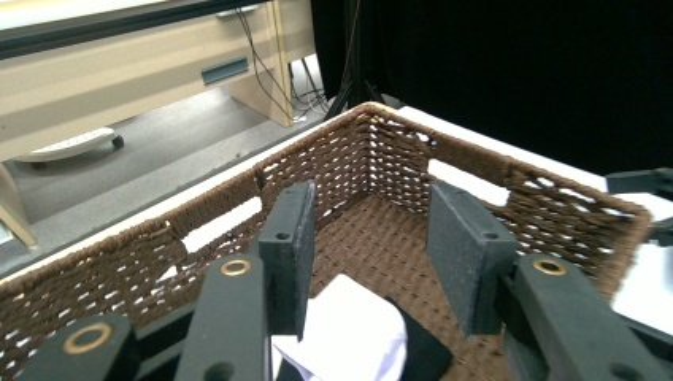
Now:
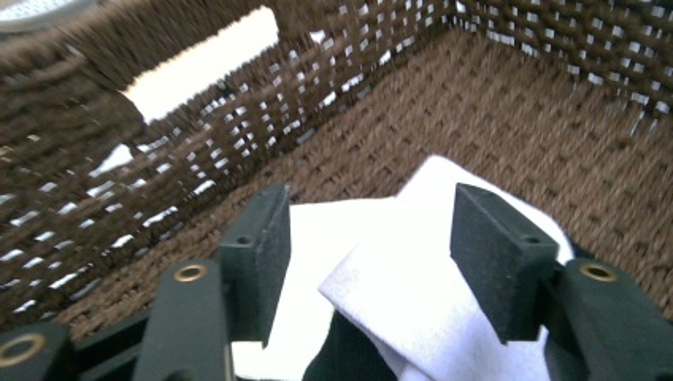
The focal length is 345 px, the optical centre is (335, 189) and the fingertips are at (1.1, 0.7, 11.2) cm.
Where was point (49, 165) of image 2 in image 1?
[139, 276]
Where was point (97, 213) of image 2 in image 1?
[152, 304]
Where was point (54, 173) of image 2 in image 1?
[140, 281]
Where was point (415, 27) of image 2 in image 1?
[345, 196]
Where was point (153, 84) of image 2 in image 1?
[196, 235]
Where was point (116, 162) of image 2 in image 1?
[169, 275]
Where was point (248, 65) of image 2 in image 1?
[244, 223]
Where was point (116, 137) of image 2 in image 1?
[173, 262]
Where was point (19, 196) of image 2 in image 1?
[121, 292]
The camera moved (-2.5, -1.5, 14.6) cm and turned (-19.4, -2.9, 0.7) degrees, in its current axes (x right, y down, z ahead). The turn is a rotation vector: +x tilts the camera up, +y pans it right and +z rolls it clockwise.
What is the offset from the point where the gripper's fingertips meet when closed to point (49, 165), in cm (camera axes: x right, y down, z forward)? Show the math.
Match in image 1: (139, 276)
Lens distortion: small
With the camera's turn undone = (139, 276) rotated by (19.4, 2.9, -0.7) degrees = (167, 159)
Disparity in x = 167 - 49 = 118 px
Pixels from centre = 167 - 335 = -168 px
Depth = (focal length * move right - pixels from centre * move ahead) / disparity = (345 * (-2.5) - (-168) * 14.6) / 118 = (-862.5 - (-2452.8)) / 118 = 1590.3 / 118 = 13.5 cm
Right of the camera = (x - centre x) * depth / focal length = (49 - 335) * 13.5 / 345 = -11.2 cm
Down from the camera = (y - centre y) * depth / focal length = (165 - 189) * 13.5 / 345 = -0.9 cm
Offset = (right, down, depth) - fingertips = (-11.2, -0.9, 13.5) - (1.1, 0.7, 11.2) = (-12.3, -1.6, 2.3) cm
Is that point where the fingertips would close? no
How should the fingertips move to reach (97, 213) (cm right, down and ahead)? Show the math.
Match in image 1: (152, 304)
Lens distortion: small
With the camera's turn undone = (152, 304) rotated by (19.4, 2.9, -0.7) degrees = (183, 184)
Disparity in x = 183 - 97 = 86 px
Pixels from centre = 183 - 335 = -152 px
Depth = (focal length * move right - pixels from centre * move ahead) / disparity = (345 * (-2.5) - (-152) * 14.6) / 86 = (-862.5 - (-2219.2)) / 86 = 1356.7 / 86 = 15.8 cm
Right of the camera = (x - centre x) * depth / focal length = (97 - 335) * 15.8 / 345 = -10.9 cm
Down from the camera = (y - centre y) * depth / focal length = (213 - 189) * 15.8 / 345 = 1.1 cm
Offset = (right, down, depth) - fingertips = (-10.9, 1.1, 15.8) - (1.1, 0.7, 11.2) = (-12.0, 0.4, 4.6) cm
Is that point where the fingertips would close? no
